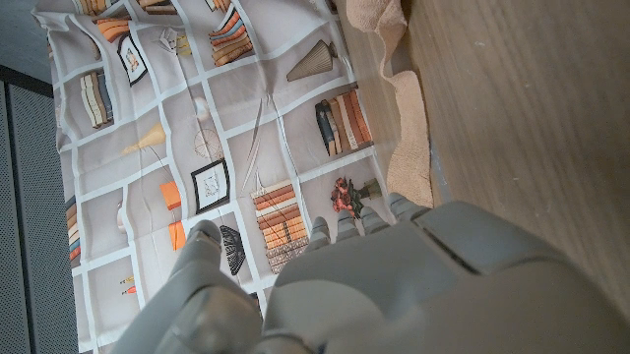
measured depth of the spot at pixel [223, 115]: 0.56 metres
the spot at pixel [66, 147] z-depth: 0.64 metres
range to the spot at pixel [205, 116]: 0.56 metres
